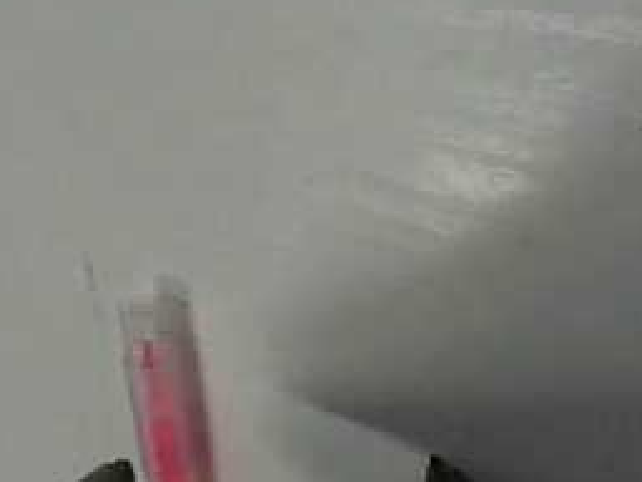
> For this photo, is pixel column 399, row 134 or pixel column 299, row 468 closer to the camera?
pixel column 399, row 134
